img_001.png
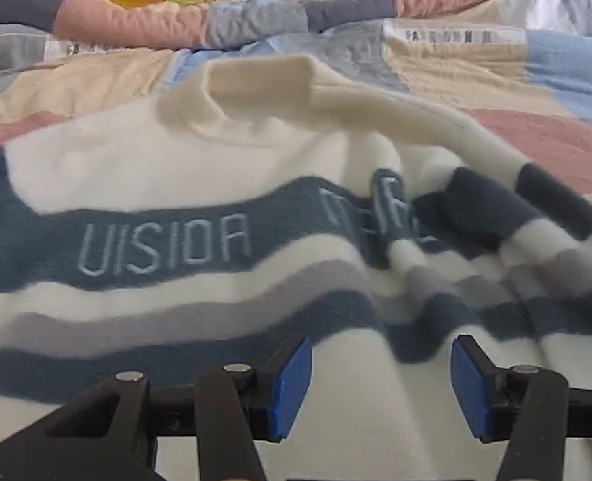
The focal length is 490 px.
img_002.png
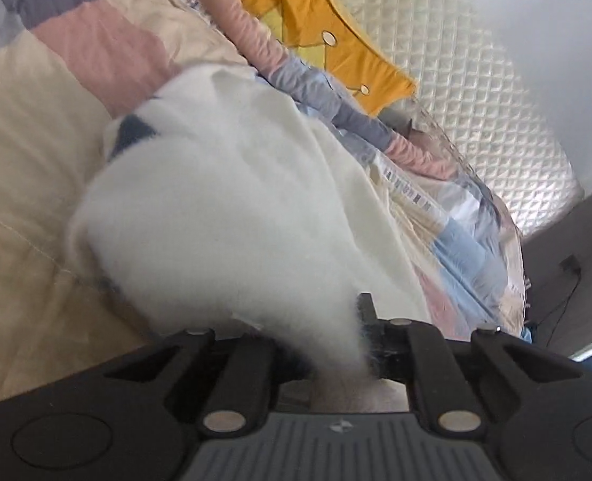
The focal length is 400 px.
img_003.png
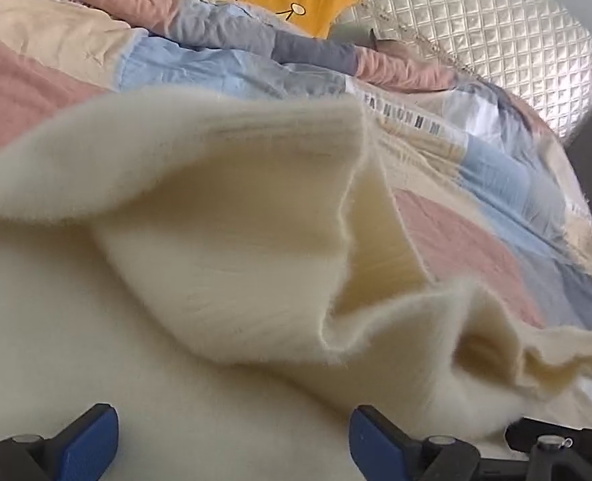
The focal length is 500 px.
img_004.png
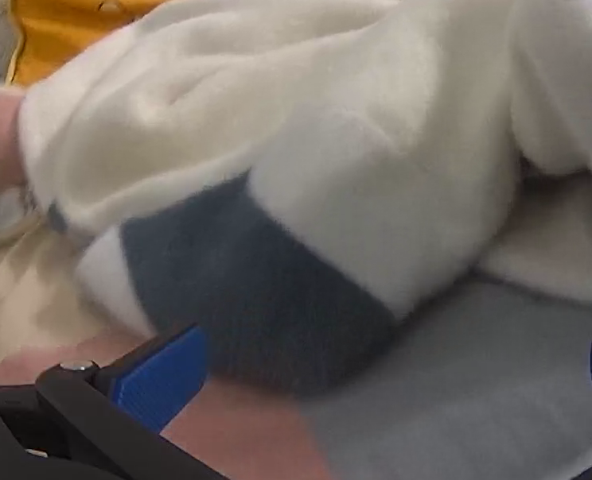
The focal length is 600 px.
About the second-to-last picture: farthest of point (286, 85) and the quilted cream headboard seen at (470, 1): The quilted cream headboard seen at (470, 1).
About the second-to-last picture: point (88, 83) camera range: 44.3 cm.
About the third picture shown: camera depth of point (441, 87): 92.4 cm.
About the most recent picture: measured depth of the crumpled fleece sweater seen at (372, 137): 24.9 cm.
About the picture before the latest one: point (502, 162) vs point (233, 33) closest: Point (233, 33).
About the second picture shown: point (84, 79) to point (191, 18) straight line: 33.4 cm.
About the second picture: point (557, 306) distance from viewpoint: 166.2 cm.
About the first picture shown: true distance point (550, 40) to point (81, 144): 74.4 cm.
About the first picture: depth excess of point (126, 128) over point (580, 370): 21.9 cm.
